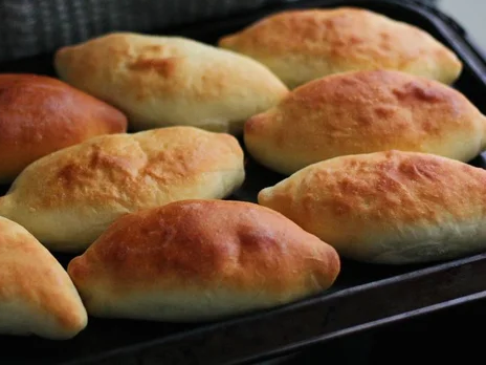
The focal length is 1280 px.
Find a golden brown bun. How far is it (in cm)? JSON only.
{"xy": [201, 263], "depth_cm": 56.5}
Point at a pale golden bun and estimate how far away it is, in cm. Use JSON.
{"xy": [119, 180], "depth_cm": 61.3}
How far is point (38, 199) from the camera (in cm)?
61.1
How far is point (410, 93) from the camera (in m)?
0.652
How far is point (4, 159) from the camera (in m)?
0.642
